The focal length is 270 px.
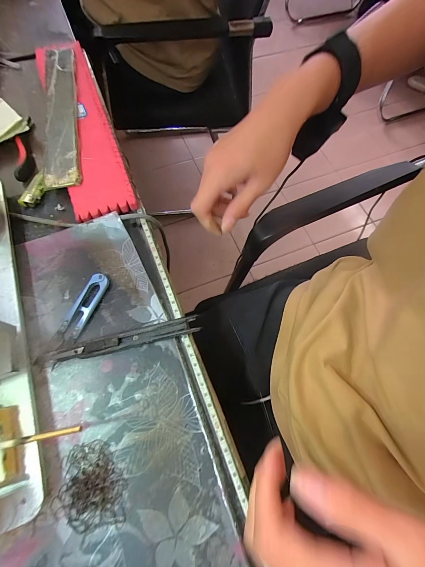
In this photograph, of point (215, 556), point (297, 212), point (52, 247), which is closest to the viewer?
point (215, 556)

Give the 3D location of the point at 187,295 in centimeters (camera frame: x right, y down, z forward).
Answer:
(-9.2, 4.4, 99.8)

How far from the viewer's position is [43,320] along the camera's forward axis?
0.28m

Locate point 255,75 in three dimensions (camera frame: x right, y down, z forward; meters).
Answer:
(0.223, -1.064, 1.374)

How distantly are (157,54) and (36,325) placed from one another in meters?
0.64

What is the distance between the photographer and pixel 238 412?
0.41 m

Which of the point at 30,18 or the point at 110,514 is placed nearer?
the point at 110,514

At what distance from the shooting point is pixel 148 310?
0.946ft

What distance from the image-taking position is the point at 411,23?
264 millimetres

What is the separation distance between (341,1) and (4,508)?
2463 millimetres

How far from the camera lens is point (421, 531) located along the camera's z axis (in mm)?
135

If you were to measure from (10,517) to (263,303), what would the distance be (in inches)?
13.90

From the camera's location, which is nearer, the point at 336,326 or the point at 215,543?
the point at 215,543

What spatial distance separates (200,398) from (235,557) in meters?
0.12

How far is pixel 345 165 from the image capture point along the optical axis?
4.133 feet

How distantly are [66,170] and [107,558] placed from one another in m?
0.39

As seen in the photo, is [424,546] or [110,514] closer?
[424,546]

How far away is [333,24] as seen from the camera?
5.068ft

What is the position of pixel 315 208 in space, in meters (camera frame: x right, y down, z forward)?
(0.151, -0.110, 0.395)

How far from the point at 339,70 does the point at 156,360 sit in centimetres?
32.7

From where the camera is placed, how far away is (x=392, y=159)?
1.31 m

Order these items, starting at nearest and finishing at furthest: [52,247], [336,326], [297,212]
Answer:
[52,247], [336,326], [297,212]

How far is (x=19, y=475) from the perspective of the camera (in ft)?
0.69
